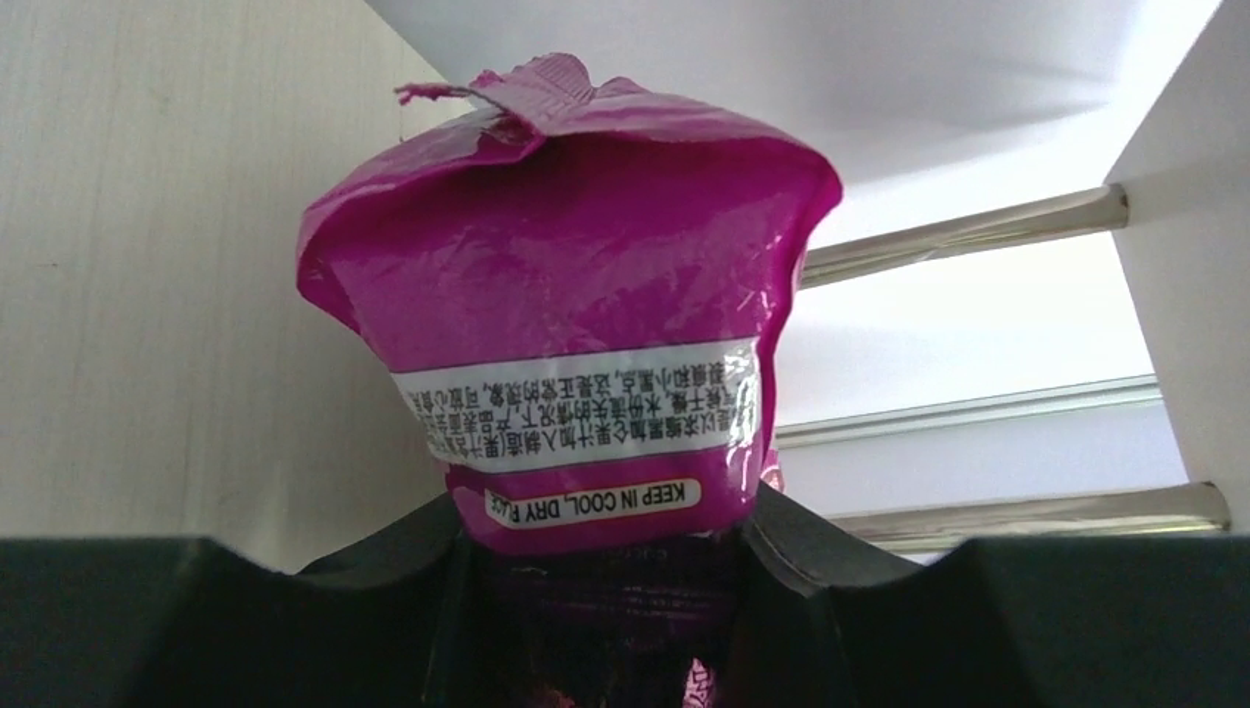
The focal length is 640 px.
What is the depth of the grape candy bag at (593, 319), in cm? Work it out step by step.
Real size ≈ 6.1 cm
Opposite edges: (300, 239), (772, 369)
Apparent size = √((772 − 300)² + (369 − 239)²) = 490 px
Depth = focal length × real size ÷ apparent size = 640 × 6.1 ÷ 490 = 8.0 cm
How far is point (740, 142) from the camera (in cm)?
7.6
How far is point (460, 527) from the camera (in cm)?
8.9
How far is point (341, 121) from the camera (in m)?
0.180
